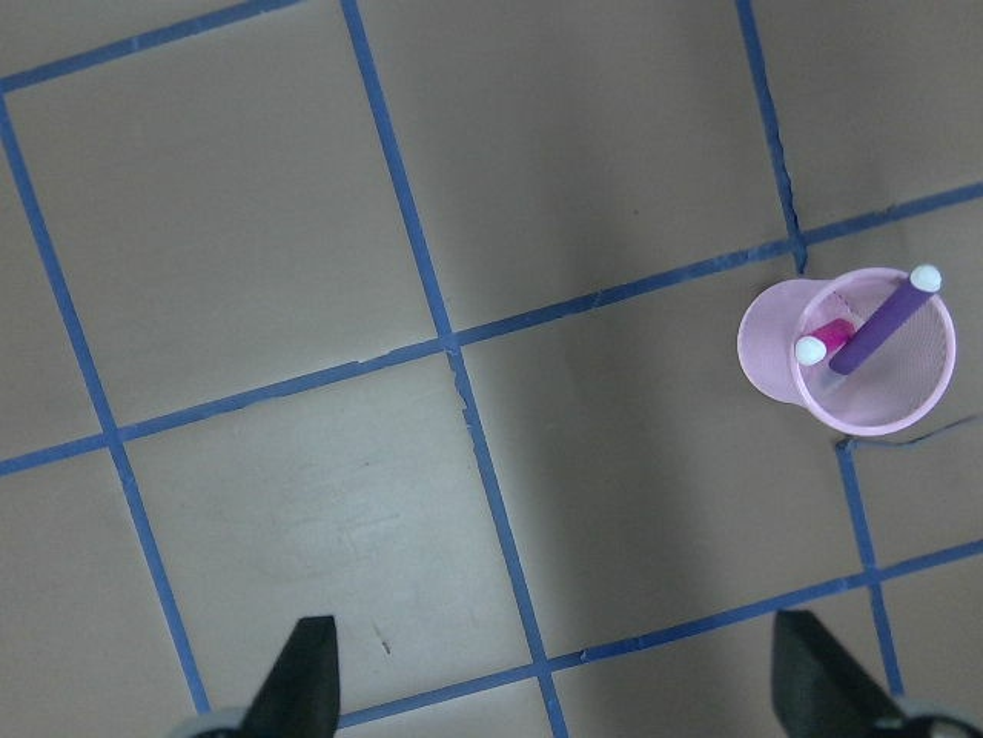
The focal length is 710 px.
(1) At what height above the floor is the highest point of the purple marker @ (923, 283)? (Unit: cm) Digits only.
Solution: 11.9
